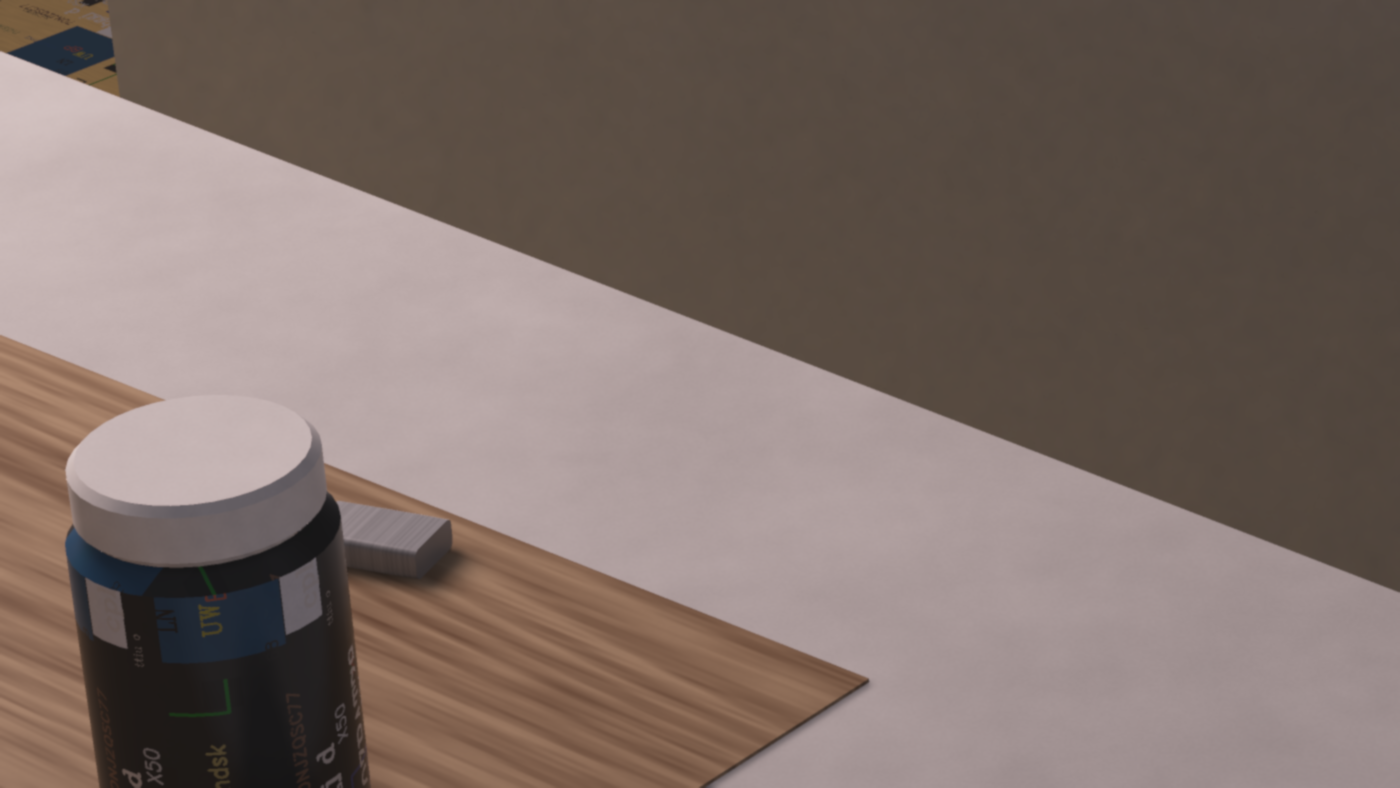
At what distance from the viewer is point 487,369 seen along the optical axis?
120.7 centimetres

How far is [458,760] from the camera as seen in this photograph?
102.3cm

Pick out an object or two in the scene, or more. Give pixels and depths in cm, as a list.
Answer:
- jar (213, 600): 94.2 cm

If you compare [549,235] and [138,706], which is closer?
[138,706]

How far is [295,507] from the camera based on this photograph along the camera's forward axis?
948 millimetres

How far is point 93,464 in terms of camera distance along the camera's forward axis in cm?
95.6

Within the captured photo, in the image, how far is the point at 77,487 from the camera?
94.9 cm

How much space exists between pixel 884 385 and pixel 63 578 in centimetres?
48.6

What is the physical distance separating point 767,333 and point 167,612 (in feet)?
2.14

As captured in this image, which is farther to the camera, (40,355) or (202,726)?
(40,355)

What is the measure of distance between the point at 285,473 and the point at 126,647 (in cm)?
5.2

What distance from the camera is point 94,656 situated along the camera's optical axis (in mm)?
962

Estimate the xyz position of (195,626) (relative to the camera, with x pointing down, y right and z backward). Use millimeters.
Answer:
(50, -108, -945)

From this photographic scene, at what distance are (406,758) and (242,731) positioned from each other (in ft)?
0.25

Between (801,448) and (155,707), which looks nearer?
(155,707)

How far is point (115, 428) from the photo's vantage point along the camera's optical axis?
38.20 inches

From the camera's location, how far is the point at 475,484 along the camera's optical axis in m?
1.15

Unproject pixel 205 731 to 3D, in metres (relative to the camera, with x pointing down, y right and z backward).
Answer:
(0.073, -0.107, -0.956)
